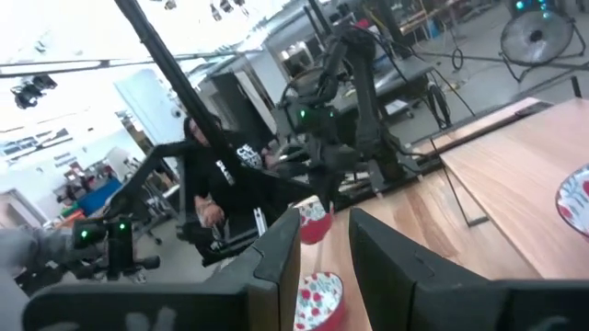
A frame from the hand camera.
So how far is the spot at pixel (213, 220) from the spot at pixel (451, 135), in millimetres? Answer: 734
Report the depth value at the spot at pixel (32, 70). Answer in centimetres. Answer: 299.7
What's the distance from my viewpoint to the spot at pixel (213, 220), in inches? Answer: 35.6
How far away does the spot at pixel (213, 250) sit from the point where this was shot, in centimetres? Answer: 93.0
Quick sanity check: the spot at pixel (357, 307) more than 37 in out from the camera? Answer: no
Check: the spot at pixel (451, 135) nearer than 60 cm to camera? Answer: no
